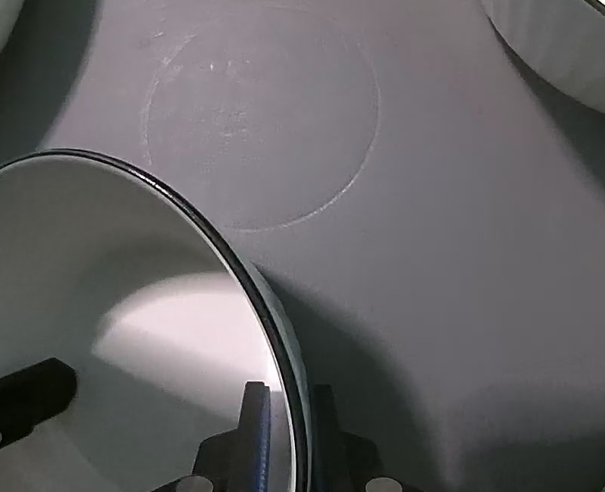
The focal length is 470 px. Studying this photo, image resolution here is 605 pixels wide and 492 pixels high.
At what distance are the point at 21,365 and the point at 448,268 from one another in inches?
6.06

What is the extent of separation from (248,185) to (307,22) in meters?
0.072

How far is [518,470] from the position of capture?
150 mm

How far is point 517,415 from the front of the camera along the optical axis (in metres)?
0.152

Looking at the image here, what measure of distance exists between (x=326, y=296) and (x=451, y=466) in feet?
0.261

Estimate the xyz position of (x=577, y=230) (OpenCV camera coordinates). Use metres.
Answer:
(0.102, -0.007, 0.154)

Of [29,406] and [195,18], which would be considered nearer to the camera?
[29,406]

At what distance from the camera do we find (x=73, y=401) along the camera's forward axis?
0.498 feet

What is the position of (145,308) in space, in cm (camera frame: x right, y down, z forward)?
(-5.3, 2.1, 15.3)

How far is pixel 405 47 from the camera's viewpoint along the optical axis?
0.170 meters

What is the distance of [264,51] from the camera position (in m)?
0.180

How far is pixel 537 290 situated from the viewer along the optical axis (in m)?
0.155

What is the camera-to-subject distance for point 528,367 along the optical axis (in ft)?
0.502

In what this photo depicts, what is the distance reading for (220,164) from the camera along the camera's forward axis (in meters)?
0.178

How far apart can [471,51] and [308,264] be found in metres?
0.105

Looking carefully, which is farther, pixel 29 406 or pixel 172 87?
pixel 172 87

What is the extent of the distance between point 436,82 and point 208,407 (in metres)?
0.144

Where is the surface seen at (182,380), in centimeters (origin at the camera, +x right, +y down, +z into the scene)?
(-4.1, 4.5, 15.2)

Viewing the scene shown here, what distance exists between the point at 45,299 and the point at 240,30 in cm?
13.0

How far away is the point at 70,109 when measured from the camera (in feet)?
0.636

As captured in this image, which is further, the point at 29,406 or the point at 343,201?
the point at 343,201
